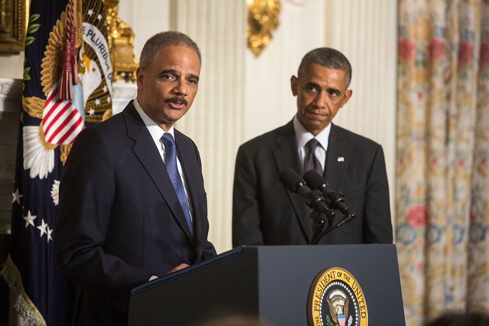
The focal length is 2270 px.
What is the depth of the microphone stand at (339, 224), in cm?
575.7
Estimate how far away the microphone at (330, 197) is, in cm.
572.8
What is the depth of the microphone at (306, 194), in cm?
573.8
